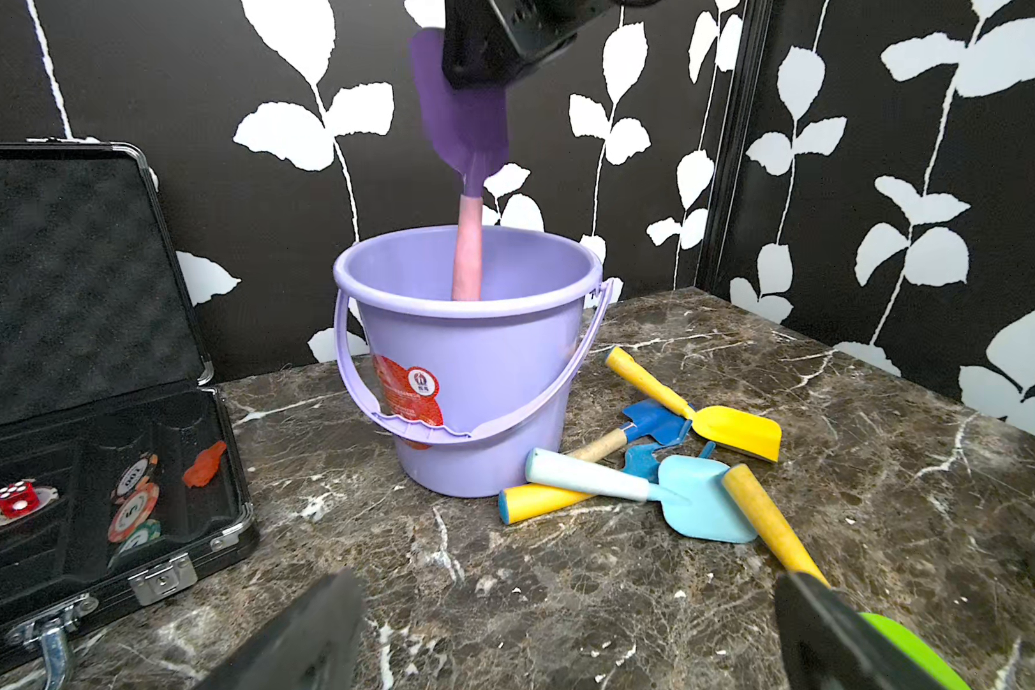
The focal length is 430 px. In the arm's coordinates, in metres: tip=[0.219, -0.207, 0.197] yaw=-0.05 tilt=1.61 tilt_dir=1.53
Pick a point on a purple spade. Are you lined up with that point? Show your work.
Purple spade: at (468, 129)
Spot straight below the gripper: below the picture
Error right in the picture ≈ -0.076 m
Error up in the picture ≈ 0.278 m
Picture right, in the arm's axes = (cos(yaw), sin(yaw)) = (cos(-0.05), sin(-0.05)) = (0.999, -0.050)
Picture up, in the arm's axes = (-sin(yaw), cos(yaw)) = (0.050, 0.999)
Move = error right * picture right + error up * picture up = -0.076 * (0.999, -0.050) + 0.278 * (0.050, 0.999) = (-0.062, 0.282) m
New position = tip + move = (0.219, -0.207) + (-0.062, 0.282) = (0.157, 0.075) m
Length of the move = sqrt((-0.062)^2 + 0.282^2) = 0.289 m
Lined up (within 0.02 m)? 0.289 >= 0.02, so no
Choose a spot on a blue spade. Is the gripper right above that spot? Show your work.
Blue spade: at (652, 422)
Spot straight below the gripper: below the picture
Error right in the picture ≈ 0.104 m
Error up in the picture ≈ 0.323 m
Picture right, in the arm's axes = (cos(yaw), sin(yaw)) = (cos(-0.05), sin(-0.05)) = (0.999, -0.050)
Picture up, in the arm's axes = (-sin(yaw), cos(yaw)) = (0.050, 0.999)
Move = error right * picture right + error up * picture up = 0.104 * (0.999, -0.050) + 0.323 * (0.050, 0.999) = (0.120, 0.317) m
New position = tip + move = (0.219, -0.207) + (0.120, 0.317) = (0.339, 0.110) m
Length of the move = sqrt(0.120^2 + 0.317^2) = 0.339 m
Lined up (within 0.02 m)? 0.339 >= 0.02, so no
